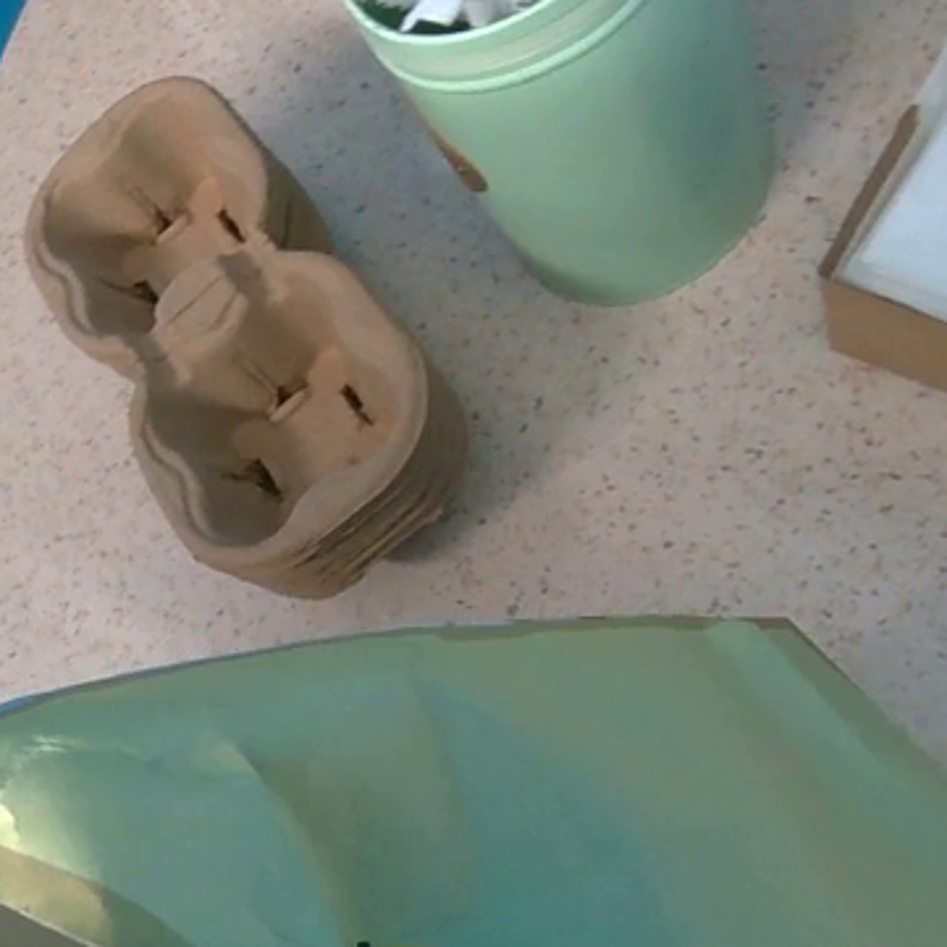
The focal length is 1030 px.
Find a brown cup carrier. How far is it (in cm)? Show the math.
Location: (300, 436)
Endpoints: (132, 420), (343, 264)
Apparent size = sqrt((343 - 132)^2 + (420 - 264)^2) = 262 px
True size ≈ 9.7 cm
Depth = focal length * true size / apparent size = 1030 * 9.7 / 262 = 38.1 cm
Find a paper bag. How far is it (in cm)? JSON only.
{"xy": [691, 908], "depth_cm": 13.5}
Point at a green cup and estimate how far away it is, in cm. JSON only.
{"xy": [602, 116], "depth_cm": 30.0}
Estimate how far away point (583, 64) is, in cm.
28.0
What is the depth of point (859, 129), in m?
0.37
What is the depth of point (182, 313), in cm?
38.4
